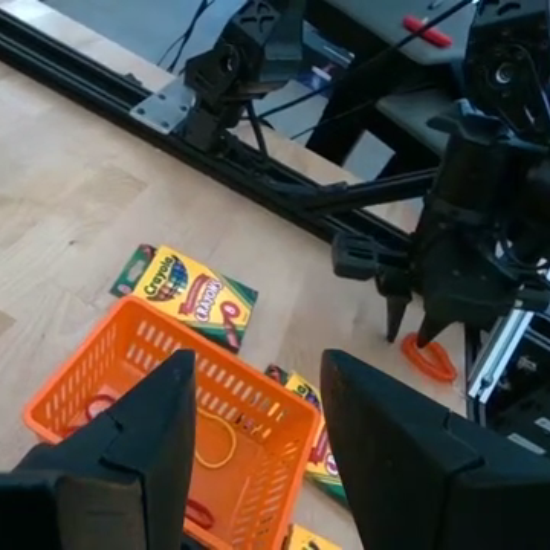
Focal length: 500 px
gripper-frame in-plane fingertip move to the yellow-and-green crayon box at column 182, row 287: 0.04 m to the left, 0.09 m down
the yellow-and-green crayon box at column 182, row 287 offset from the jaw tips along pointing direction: 0.29 m
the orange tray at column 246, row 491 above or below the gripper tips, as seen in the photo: below
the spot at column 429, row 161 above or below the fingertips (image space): above
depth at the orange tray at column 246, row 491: 0.33 m
